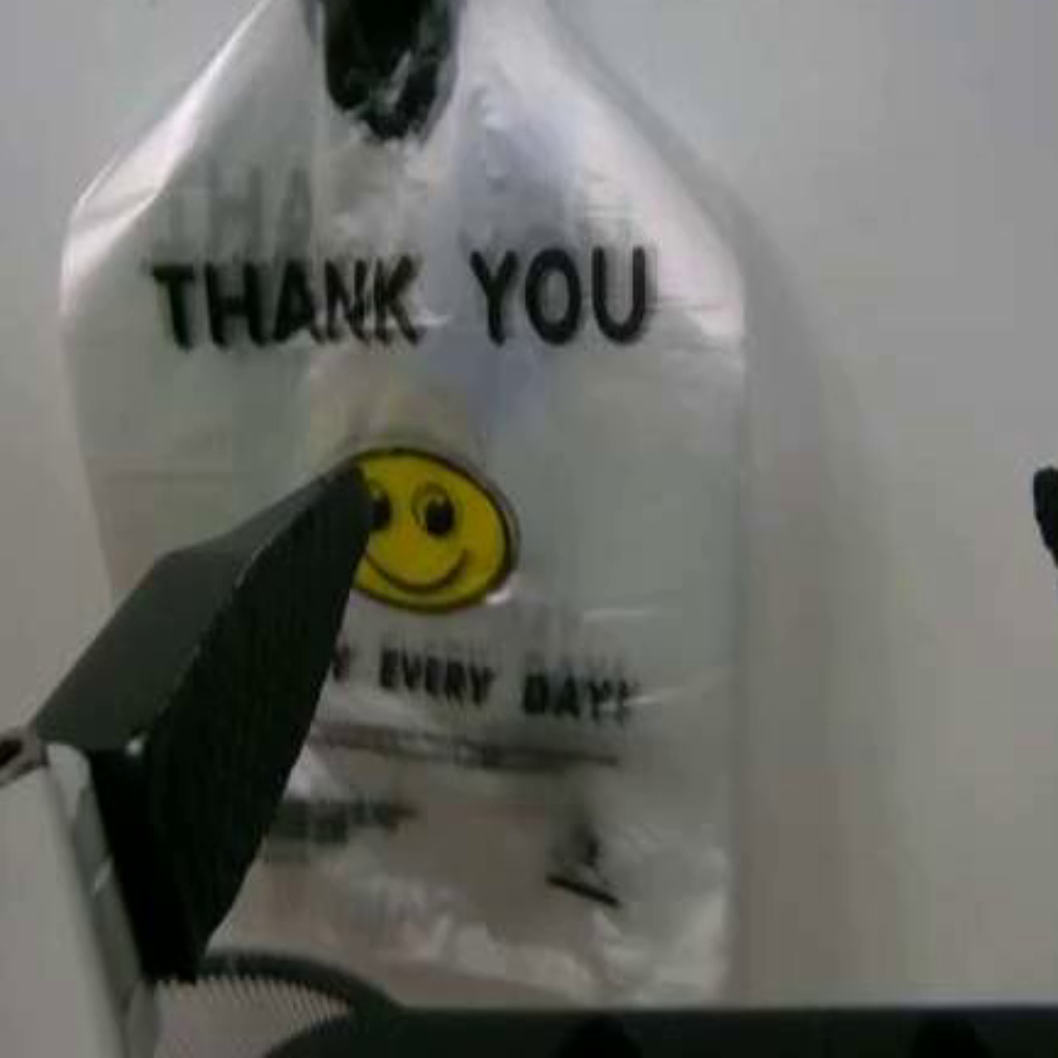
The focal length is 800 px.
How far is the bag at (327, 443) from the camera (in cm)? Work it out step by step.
Real size: about 31.5 cm
Opposite edges: (84, 443), (741, 443)
Apparent size = 741 - 84 = 657 px
Depth = focal length * real size / apparent size = 800 * 31.5 / 657 = 38.4 cm
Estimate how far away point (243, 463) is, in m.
0.39
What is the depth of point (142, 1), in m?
0.39
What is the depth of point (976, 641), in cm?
40.0
